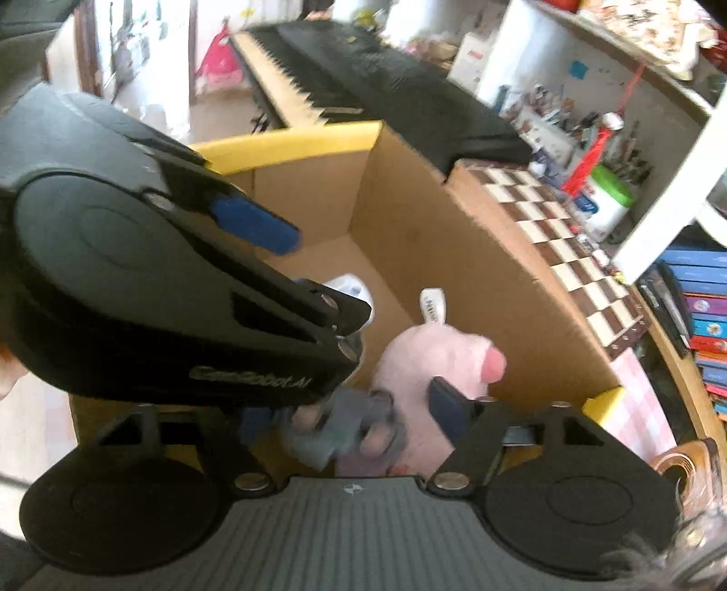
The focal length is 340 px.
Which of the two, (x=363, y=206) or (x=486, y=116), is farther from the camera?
(x=486, y=116)

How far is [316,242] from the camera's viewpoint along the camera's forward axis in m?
0.296

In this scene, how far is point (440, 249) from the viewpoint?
0.214 metres

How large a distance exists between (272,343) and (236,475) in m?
0.028

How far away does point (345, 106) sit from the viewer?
1.519 feet

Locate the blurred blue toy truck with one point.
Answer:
[339, 430]

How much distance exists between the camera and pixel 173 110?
1.862 m

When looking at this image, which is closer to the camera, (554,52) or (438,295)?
(438,295)

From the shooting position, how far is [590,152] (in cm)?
33.2

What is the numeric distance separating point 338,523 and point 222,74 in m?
2.442

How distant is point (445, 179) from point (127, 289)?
418 millimetres

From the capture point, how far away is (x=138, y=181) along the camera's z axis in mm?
73

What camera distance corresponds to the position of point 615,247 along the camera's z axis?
413mm

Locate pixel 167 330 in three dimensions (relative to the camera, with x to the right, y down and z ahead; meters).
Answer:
(-0.028, 0.004, 0.047)

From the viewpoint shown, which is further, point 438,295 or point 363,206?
point 363,206

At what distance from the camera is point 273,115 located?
1.481ft

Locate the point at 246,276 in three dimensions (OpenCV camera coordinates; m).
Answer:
(-0.026, -0.006, 0.081)

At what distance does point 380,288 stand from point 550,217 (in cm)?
24.1
